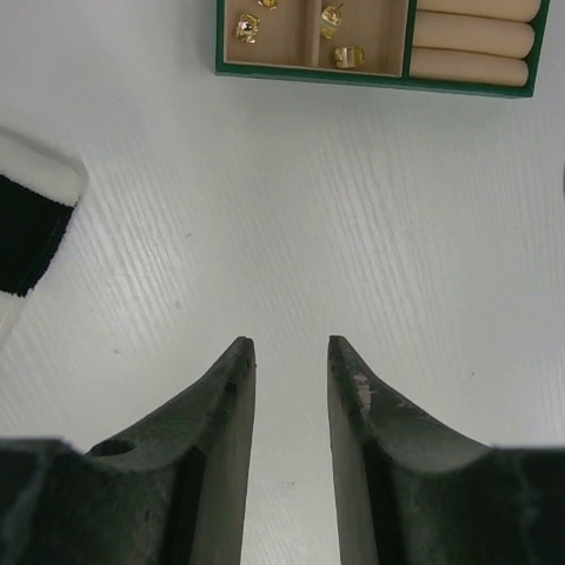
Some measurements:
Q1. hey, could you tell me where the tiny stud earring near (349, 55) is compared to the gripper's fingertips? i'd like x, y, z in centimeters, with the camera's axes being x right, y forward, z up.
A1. (2.7, 9.6, 12.9)

